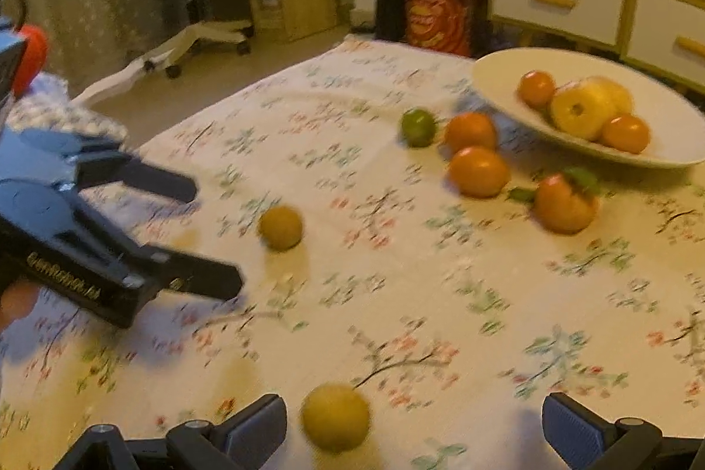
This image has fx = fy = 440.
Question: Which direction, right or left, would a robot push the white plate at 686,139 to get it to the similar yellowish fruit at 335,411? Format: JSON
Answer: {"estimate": "left"}

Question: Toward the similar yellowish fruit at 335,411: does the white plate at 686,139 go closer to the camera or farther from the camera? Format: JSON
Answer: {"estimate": "closer"}

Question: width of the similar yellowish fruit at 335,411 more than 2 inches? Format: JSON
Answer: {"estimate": false}

